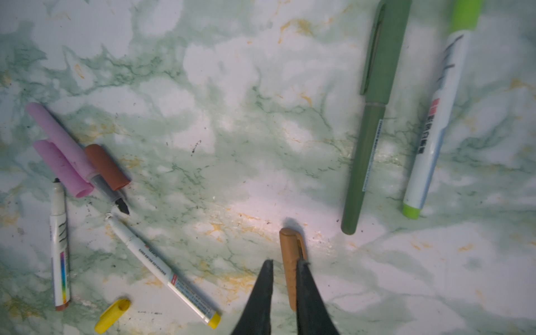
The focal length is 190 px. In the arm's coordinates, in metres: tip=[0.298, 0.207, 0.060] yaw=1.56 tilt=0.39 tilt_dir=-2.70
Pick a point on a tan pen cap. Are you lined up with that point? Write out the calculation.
Tan pen cap: at (289, 249)
Going straight down, the gripper lands at: (291, 229)
Offset right in the image ≈ -0.001 m
Offset up in the image ≈ -0.012 m
Image right, in the arm's axes = (cos(yaw), sin(yaw)) = (cos(1.56), sin(1.56)) = (0.011, 1.000)
Image up, in the arm's axes = (-sin(yaw), cos(yaw)) = (-1.000, 0.011)
Move = offset right · image right + offset up · image up = -0.001 · (0.011, 1.000) + (-0.012) · (-1.000, 0.011) = (0.012, -0.001) m
Goal = tip + move = (0.298, 0.207) + (0.012, -0.001) = (0.310, 0.206) m
Length of the move = √(0.012² + (-0.001)²) = 0.012 m
Lined up (within 0.02 m)? 0.012 < 0.02, so yes
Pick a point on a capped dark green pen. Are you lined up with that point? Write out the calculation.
Capped dark green pen: at (368, 139)
Going straight down, the gripper lands at: (291, 229)
Offset right in the image ≈ 0.047 m
Offset up in the image ≈ 0.062 m
Image right, in the arm's axes = (cos(yaw), sin(yaw)) = (cos(1.56), sin(1.56)) = (0.011, 1.000)
Image up, in the arm's axes = (-sin(yaw), cos(yaw)) = (-1.000, 0.011)
Move = offset right · image right + offset up · image up = 0.047 · (0.011, 1.000) + 0.062 · (-1.000, 0.011) = (-0.061, 0.048) m
Goal = tip + move = (0.298, 0.207) + (-0.061, 0.048) = (0.237, 0.255) m
Length of the move = √((-0.061)² + 0.048²) = 0.078 m
Lined up (within 0.02 m)? 0.078 ≥ 0.02, so no
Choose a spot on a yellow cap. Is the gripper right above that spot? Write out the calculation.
Yellow cap: at (112, 316)
Going straight down, the gripper lands at: (291, 229)
Offset right in the image ≈ -0.171 m
Offset up in the image ≈ -0.094 m
Image right, in the arm's axes = (cos(yaw), sin(yaw)) = (cos(1.56), sin(1.56)) = (0.011, 1.000)
Image up, in the arm's axes = (-sin(yaw), cos(yaw)) = (-1.000, 0.011)
Move = offset right · image right + offset up · image up = -0.171 · (0.011, 1.000) + (-0.094) · (-1.000, 0.011) = (0.092, -0.172) m
Goal = tip + move = (0.298, 0.207) + (0.092, -0.172) = (0.390, 0.035) m
Length of the move = √(0.092² + (-0.172)²) = 0.195 m
Lined up (within 0.02 m)? 0.195 ≥ 0.02, so no
